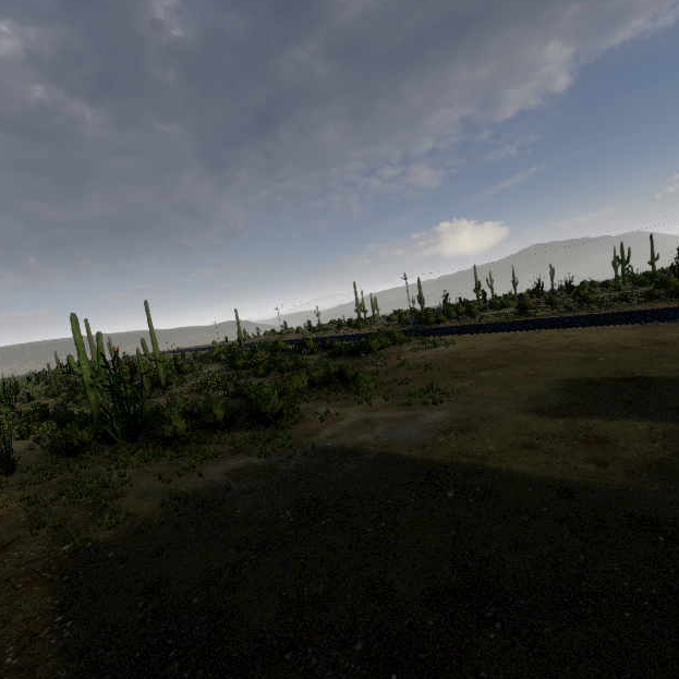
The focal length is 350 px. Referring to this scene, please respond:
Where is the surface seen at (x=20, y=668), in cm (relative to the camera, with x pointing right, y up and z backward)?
(-569, -586, -609)

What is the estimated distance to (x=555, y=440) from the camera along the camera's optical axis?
10.9m

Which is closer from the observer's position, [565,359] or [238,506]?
[238,506]

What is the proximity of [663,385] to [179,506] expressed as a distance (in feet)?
60.6

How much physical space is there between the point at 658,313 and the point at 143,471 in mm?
37638

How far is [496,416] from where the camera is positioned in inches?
534

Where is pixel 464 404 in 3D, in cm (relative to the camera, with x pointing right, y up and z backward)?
(565, -296, -1582)

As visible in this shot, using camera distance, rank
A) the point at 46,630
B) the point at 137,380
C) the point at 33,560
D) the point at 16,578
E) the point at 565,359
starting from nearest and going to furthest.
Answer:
the point at 46,630
the point at 16,578
the point at 33,560
the point at 565,359
the point at 137,380

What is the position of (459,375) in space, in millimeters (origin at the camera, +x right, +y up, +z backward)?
(7247, -2189, -21246)

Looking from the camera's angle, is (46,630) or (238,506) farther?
(238,506)

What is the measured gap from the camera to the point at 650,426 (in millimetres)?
10603

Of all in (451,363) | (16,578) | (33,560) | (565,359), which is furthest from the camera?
(451,363)

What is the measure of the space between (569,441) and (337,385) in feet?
49.6

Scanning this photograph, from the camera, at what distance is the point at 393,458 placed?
1176cm

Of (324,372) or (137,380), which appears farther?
(137,380)

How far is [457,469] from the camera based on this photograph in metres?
10.3

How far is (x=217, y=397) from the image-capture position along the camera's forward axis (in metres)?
28.7

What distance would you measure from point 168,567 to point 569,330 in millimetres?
30599

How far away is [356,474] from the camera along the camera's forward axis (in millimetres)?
11036

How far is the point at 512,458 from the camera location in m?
10.3

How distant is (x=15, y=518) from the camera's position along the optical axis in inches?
481

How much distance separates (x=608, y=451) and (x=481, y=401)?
20.3 ft

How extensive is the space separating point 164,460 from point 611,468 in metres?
16.3
